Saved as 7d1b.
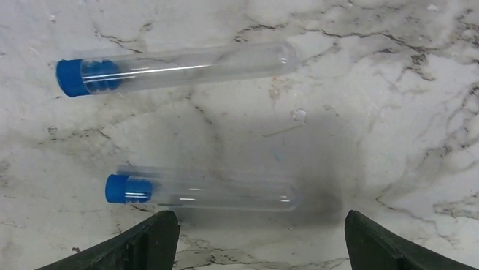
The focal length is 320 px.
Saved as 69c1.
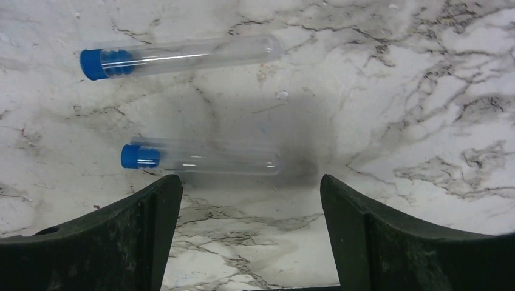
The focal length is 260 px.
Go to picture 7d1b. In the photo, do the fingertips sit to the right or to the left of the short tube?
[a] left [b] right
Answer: b
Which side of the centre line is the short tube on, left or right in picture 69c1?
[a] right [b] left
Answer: b
